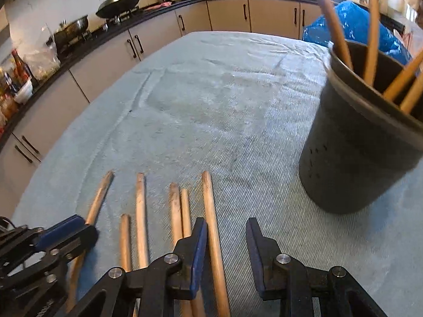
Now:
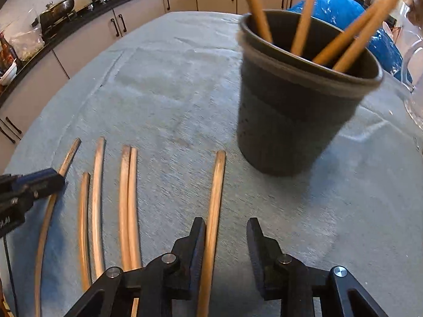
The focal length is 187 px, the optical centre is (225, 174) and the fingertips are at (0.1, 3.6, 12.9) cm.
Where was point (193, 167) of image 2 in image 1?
[258, 211]
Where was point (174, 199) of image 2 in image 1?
[239, 246]
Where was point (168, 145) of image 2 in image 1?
[226, 185]
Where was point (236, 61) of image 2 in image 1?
[279, 86]
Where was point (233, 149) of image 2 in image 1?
[297, 188]
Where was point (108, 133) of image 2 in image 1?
[147, 167]
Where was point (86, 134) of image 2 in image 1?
[119, 166]
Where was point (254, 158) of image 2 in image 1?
[320, 197]
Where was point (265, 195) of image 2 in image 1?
[332, 235]
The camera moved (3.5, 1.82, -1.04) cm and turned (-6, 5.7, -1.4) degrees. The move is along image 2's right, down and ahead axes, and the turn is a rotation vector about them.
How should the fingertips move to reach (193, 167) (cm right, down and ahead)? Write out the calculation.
Match in image 1: (258, 211)
Lens distortion: small
With the camera's turn undone = (258, 211) rotated by (6, -5.7, 1.4) degrees = (238, 191)
Disparity in x = 238 - 193 = 45 px
Pixels from centre = 238 - 225 = 13 px
Depth = (focal length * move right - pixels from centre * move ahead) / disparity = (187 * 3.5 - 13 * (-1.04)) / 45 = (654.5 - (-13.52)) / 45 = 668.02 / 45 = 14.8 cm
Right of the camera = (x - centre x) * depth / focal length = (193 - 225) * 14.8 / 187 = -2.5 cm
Down from the camera = (y - centre y) * depth / focal length = (167 - 174) * 14.8 / 187 = -0.6 cm
From the fingertips = (right, down, depth) - fingertips = (-2.5, -0.6, 14.8) - (0.1, 3.6, 12.9) = (-2.6, -4.2, 1.9) cm
Between the fingers? no
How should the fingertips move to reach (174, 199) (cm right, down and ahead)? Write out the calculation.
Match in image 1: (239, 246)
Lens distortion: small
With the camera's turn undone = (239, 246) rotated by (6, -5.7, 1.4) degrees = (219, 224)
Disparity in x = 219 - 174 = 45 px
Pixels from centre = 219 - 225 = -6 px
Depth = (focal length * move right - pixels from centre * move ahead) / disparity = (187 * 3.5 - (-6) * (-1.04)) / 45 = (654.5 - 6.24) / 45 = 648.26 / 45 = 14.4 cm
Right of the camera ≈ -4.1 cm
Down from the camera ≈ 2.0 cm
From the fingertips = (right, down, depth) - fingertips = (-4.1, 2.0, 14.4) - (0.1, 3.6, 12.9) = (-4.2, -1.6, 1.5) cm
Between the fingers? no
